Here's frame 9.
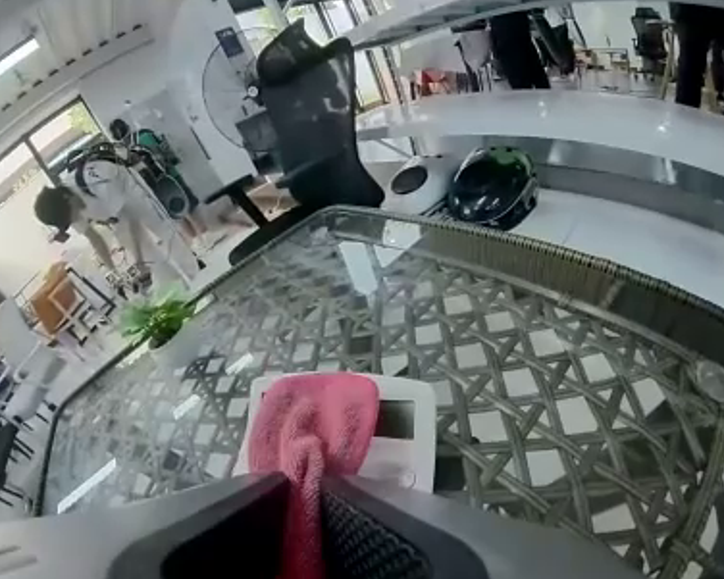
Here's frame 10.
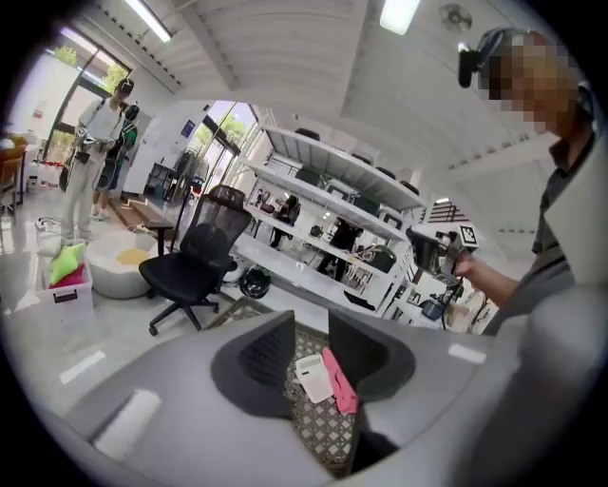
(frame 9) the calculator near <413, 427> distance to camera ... 14.0 cm
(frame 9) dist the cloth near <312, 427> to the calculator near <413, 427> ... 6.5 cm
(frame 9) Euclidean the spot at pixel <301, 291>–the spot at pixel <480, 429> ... 26.5 cm
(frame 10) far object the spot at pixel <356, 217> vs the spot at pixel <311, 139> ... the spot at pixel <356, 217>
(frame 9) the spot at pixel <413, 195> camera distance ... 132.2 cm
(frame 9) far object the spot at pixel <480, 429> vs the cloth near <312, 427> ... the spot at pixel <480, 429>
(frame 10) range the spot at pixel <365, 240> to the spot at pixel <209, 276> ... 496.7 cm
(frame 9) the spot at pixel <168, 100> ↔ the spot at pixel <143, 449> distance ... 450.5 cm
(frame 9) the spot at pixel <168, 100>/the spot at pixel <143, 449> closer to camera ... the spot at pixel <143, 449>
